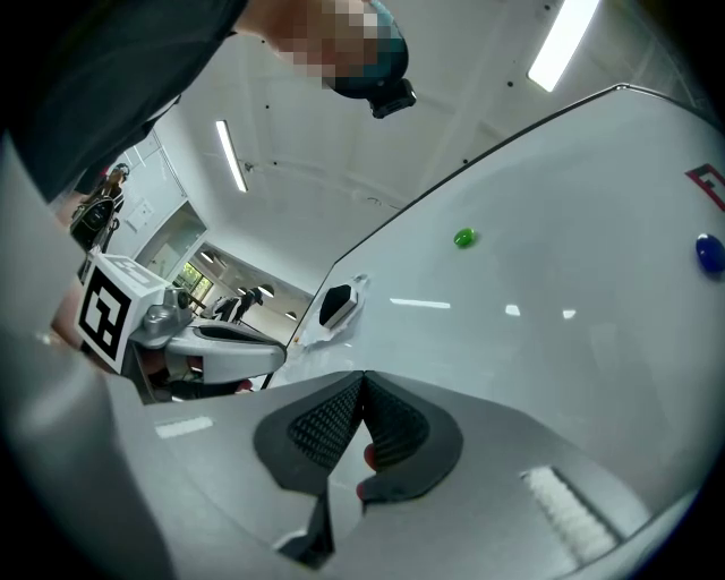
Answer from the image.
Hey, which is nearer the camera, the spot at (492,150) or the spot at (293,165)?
spot at (492,150)

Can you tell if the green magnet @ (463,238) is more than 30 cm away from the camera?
No

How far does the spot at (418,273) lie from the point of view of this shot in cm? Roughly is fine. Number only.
26

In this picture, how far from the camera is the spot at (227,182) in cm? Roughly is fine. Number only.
296

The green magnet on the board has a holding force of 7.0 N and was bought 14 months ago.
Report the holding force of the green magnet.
7.0 N

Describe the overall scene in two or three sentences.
A gripper with black textured fingers is in front of a glossy white board that has a green magnet and a blue magnet on it. To the left are another gripper-like device with a black-and-white marker cube and part of a person in dark clothing. The room has a white ceiling with long bright lights.

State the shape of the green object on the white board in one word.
Round

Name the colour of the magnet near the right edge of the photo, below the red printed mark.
Dark blue

